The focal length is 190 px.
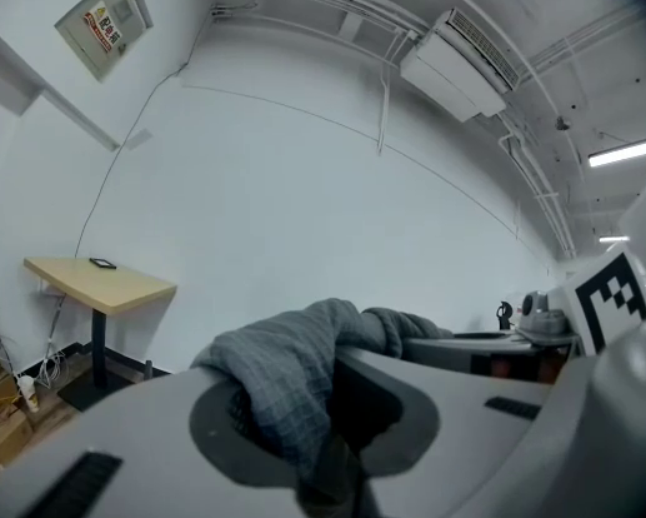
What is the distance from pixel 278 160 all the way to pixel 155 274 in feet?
3.26

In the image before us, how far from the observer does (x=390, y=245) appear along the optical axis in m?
1.28

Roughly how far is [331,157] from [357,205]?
365mm

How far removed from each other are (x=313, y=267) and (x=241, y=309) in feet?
1.60

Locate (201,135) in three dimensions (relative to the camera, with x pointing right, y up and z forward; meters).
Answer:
(-0.727, 0.760, 0.887)

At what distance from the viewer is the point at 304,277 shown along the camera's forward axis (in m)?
1.10

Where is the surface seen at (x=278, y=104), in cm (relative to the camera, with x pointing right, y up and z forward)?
(-28.1, 103.7, 102.1)

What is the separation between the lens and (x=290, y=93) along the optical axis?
3.422ft

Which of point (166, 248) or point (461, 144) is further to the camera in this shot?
point (461, 144)

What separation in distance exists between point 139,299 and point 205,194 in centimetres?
66.8

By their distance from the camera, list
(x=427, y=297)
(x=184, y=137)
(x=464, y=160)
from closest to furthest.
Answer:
1. (x=184, y=137)
2. (x=427, y=297)
3. (x=464, y=160)

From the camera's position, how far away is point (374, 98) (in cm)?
124.7

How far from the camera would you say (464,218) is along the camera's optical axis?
5.066 ft

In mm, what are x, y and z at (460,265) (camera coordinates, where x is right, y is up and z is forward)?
(1250, -65, 1532)

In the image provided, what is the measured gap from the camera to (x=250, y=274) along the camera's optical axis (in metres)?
1.01

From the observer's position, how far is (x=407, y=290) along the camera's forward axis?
134.2 cm

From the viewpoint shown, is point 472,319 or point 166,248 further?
point 472,319

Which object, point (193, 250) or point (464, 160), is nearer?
point (193, 250)

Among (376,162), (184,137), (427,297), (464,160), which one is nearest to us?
(184,137)

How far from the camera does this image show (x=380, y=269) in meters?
1.26

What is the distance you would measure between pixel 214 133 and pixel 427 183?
1604 millimetres

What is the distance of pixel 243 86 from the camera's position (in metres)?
0.94

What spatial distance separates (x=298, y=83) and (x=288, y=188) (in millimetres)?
856
